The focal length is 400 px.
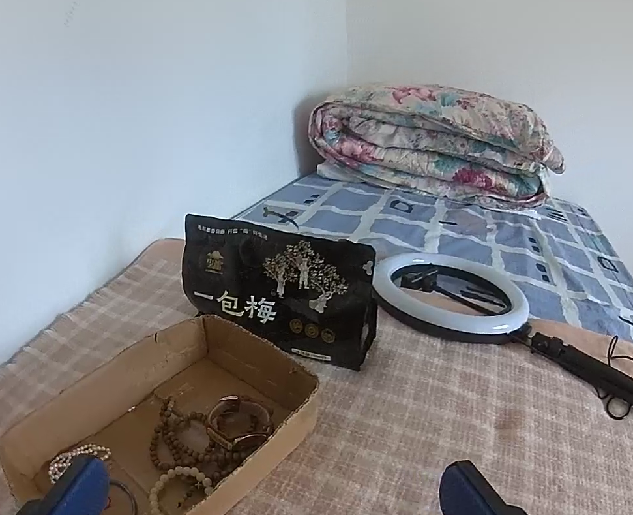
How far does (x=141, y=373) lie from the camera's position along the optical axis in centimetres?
36.6

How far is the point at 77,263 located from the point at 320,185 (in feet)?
2.517

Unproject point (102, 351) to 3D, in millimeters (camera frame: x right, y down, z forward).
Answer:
(-267, 109, 440)

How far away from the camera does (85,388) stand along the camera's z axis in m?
0.312

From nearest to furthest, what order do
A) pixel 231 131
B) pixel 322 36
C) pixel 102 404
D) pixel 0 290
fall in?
pixel 102 404, pixel 0 290, pixel 231 131, pixel 322 36

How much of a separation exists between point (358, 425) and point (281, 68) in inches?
38.35

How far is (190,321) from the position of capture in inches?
15.92

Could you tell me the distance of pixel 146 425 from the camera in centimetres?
33.8

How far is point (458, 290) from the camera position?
2.070 feet

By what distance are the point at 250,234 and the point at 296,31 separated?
3.009 feet

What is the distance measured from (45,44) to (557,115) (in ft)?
5.200

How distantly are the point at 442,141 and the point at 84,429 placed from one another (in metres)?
1.087

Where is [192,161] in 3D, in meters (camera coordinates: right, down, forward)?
(-0.241, -0.200, 0.768)

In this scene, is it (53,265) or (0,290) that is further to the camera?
(53,265)

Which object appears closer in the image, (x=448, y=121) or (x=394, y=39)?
(x=448, y=121)

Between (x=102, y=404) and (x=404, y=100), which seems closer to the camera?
(x=102, y=404)

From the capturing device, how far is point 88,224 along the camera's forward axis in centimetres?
54.7

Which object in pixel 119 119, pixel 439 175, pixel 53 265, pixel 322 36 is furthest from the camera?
pixel 322 36

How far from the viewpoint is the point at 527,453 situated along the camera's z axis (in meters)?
0.330

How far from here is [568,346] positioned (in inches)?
18.06

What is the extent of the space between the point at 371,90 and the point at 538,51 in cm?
77.6

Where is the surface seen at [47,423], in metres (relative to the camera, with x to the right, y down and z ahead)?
(-0.242, 0.140, 0.277)

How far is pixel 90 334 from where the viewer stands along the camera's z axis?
46.8 cm
